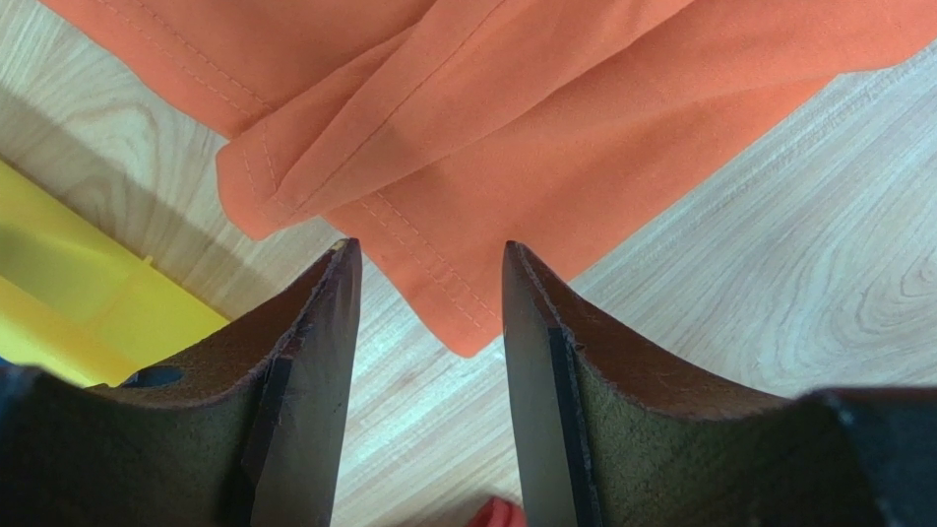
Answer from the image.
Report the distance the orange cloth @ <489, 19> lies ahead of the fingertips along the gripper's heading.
5.6 centimeters
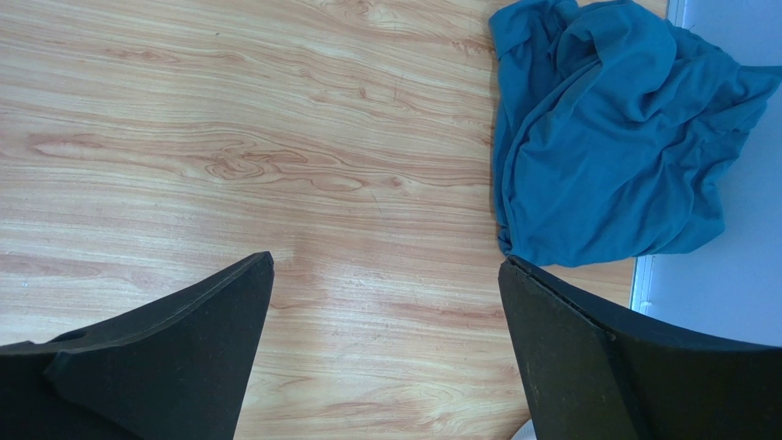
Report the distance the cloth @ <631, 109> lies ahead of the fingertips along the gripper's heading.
18.8 centimeters
